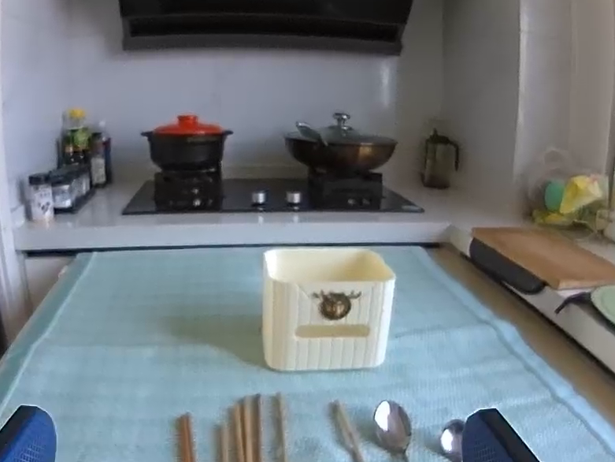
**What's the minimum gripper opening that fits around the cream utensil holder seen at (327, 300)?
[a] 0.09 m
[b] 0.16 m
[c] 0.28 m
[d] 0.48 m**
b

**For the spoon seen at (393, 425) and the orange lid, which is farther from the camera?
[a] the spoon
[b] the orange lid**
b

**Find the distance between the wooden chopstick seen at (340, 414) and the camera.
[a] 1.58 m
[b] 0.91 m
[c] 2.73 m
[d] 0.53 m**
d

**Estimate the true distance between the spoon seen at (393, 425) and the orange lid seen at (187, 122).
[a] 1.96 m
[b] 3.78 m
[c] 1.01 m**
c

